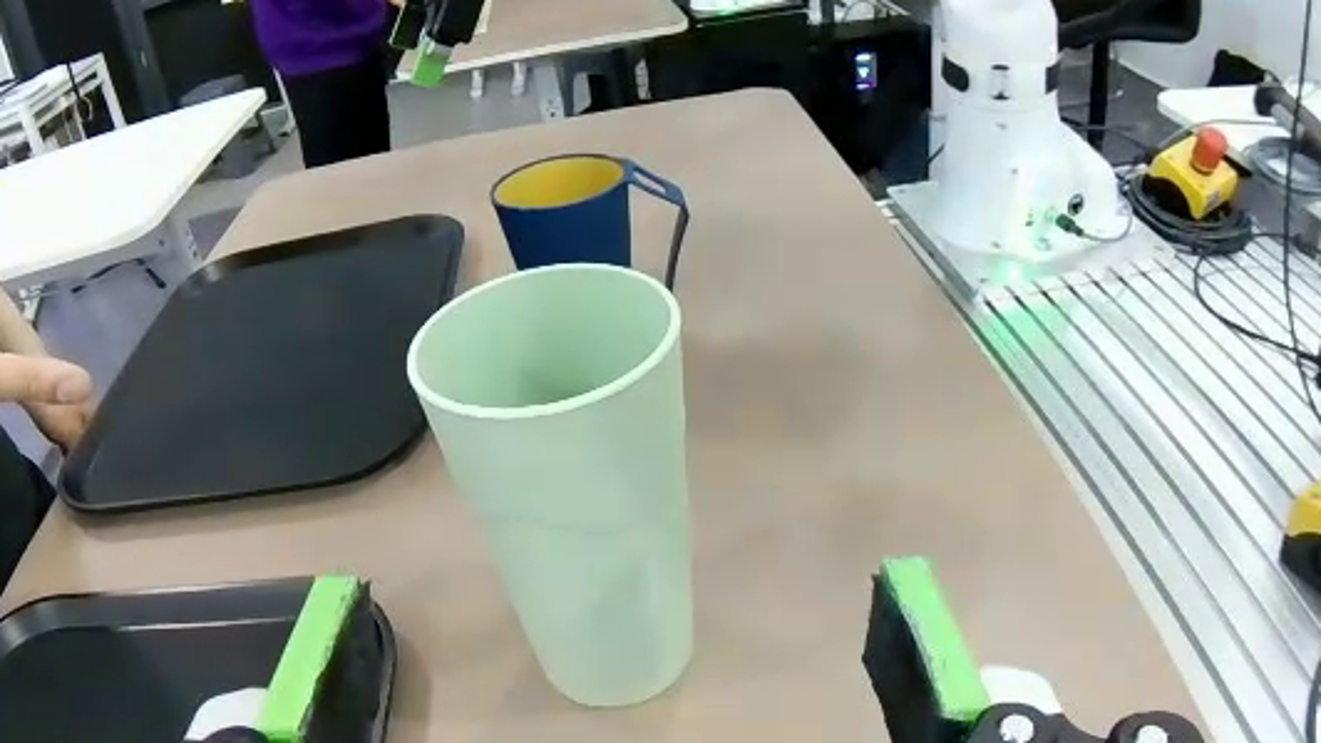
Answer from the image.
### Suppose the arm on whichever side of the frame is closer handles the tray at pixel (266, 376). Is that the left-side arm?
yes

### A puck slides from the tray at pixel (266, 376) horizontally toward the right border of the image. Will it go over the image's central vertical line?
yes

